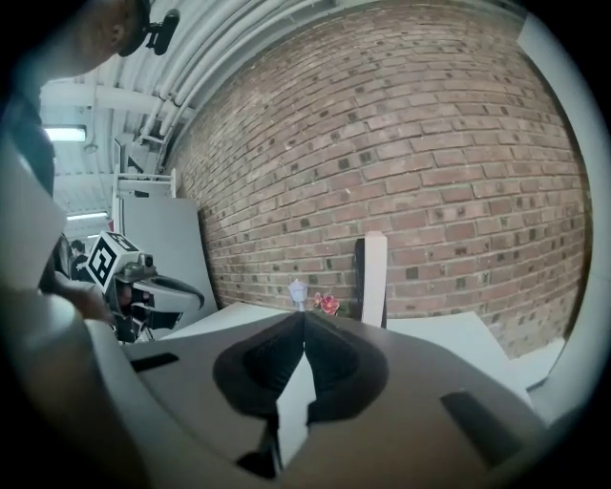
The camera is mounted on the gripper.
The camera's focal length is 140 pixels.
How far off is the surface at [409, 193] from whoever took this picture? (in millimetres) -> 386 millimetres
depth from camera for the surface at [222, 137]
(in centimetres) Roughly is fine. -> 76 centimetres
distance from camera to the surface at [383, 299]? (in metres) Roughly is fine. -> 0.24 metres
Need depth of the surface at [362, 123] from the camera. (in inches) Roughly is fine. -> 16 inches
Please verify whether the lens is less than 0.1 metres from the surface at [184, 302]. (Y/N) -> N
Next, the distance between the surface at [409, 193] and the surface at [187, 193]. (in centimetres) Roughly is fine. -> 162 centimetres
